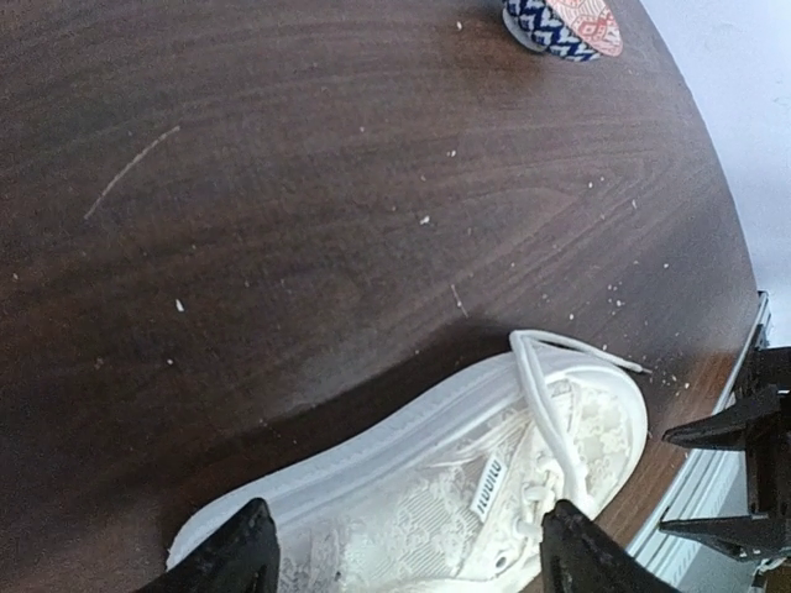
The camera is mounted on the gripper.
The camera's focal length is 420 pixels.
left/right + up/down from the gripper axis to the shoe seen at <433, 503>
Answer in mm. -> The gripper should go 8 millimeters to the right and 27 millimeters down.
